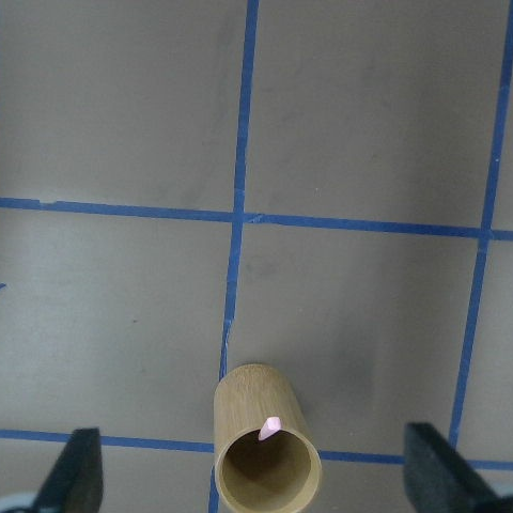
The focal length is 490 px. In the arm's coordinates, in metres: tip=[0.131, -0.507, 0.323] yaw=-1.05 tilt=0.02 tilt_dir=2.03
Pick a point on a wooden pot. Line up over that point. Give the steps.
Wooden pot: pixel (268, 461)
Where the gripper would land: (232, 285)
Error right in the picture: about 0.028 m
Error up in the picture: about -0.153 m
Picture right, in the arm's axes = (cos(yaw), sin(yaw)) = (cos(-1.05), sin(-1.05)) = (0.498, -0.867)
Picture up, in the arm's axes = (-sin(yaw), cos(yaw)) = (0.867, 0.498)
Move = error right * picture right + error up * picture up = 0.028 * (0.498, -0.867) + (-0.153) * (0.867, 0.498) = (-0.119, -0.100) m
Goal = tip + move = (0.131, -0.507) + (-0.119, -0.100) = (0.012, -0.607) m
Distance to move = sqrt((-0.119)^2 + (-0.100)^2) = 0.155 m
Lined up already (within 0.02 m)? 0.155 >= 0.02, so no
